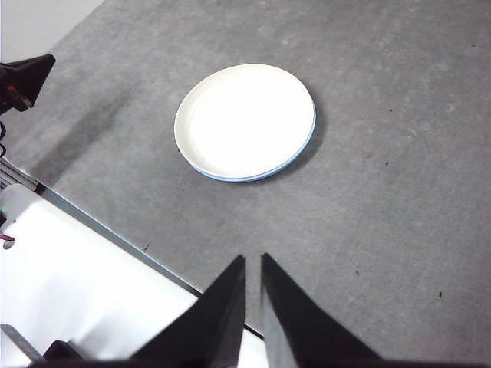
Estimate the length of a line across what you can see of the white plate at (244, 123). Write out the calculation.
True size: about 19.8 cm
Opposite edges: (183, 153), (307, 91)
Apparent size = sqrt((307 - 183)^2 + (153 - 91)^2) = 139 px
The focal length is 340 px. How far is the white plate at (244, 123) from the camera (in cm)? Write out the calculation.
Distance = focal length * true size / apparent size = 340 * 19.8 / 139 = 48.4 cm
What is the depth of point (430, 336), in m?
0.337
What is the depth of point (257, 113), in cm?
51.8
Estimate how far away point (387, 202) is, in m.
0.414
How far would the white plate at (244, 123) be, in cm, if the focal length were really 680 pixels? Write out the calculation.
Distance = focal length * true size / apparent size = 680 * 19.8 / 139 = 96.9 cm
